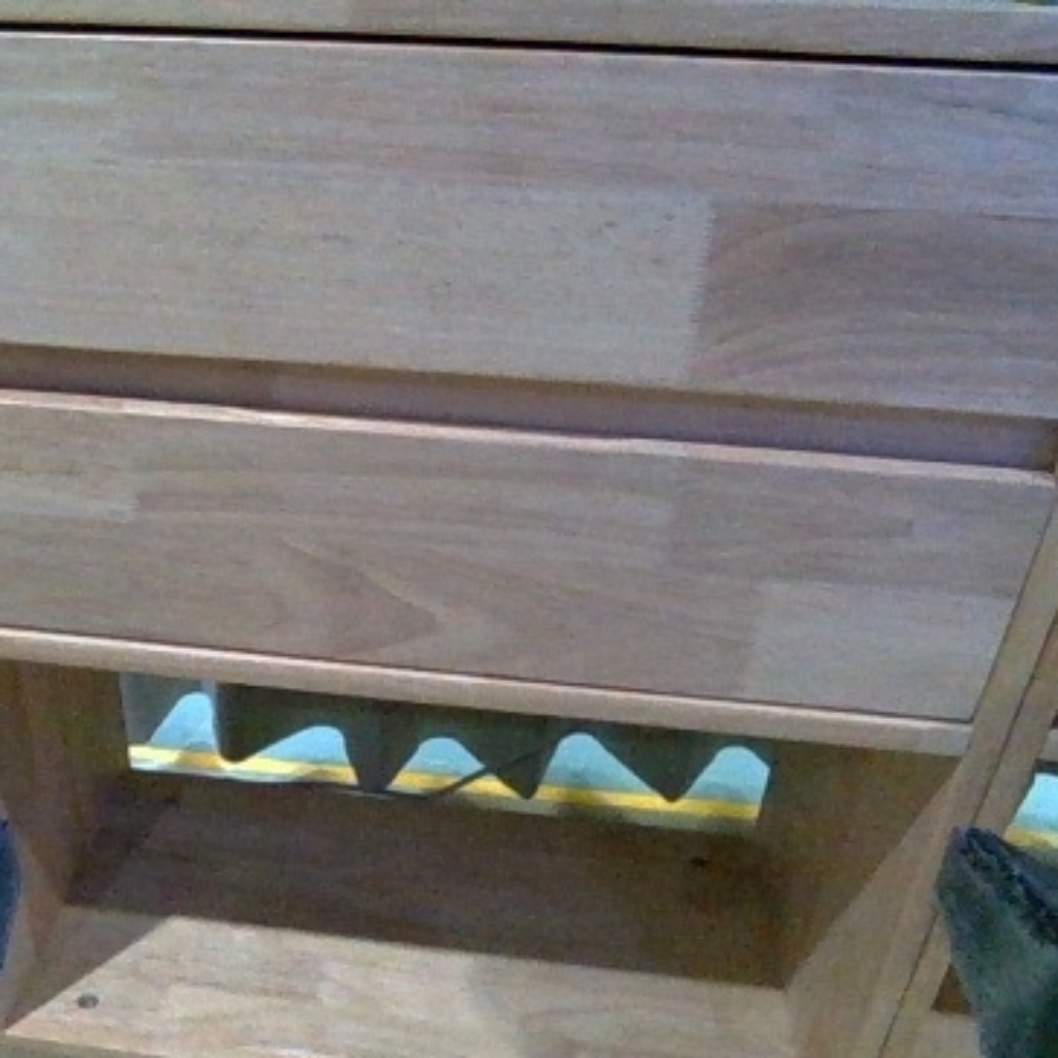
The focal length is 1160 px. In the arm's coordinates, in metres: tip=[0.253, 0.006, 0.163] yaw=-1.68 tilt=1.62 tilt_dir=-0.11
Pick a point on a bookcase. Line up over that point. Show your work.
Bookcase: at (684, 353)
Spot straight below the gripper: below the image
Gap right in the image ≈ 0.124 m
Gap up in the image ≈ 0.394 m
Image right, in the arm's axes = (cos(yaw), sin(yaw)) = (cos(-1.68), sin(-1.68)) = (-0.109, -0.994)
Image up, in the arm's axes = (-sin(yaw), cos(yaw)) = (0.994, -0.109)
Move = gap right × image right + gap up × image up = 0.124 × (-0.109, -0.994) + 0.394 × (0.994, -0.109) = (0.378, -0.166) m
New position = tip + move = (0.253, 0.006) + (0.378, -0.166) = (0.631, -0.160) m
Length of the move = √(0.378² + (-0.166)²) = 0.413 m
Lined up before the move (within 0.02 m)? 0.413 ≥ 0.02, so no
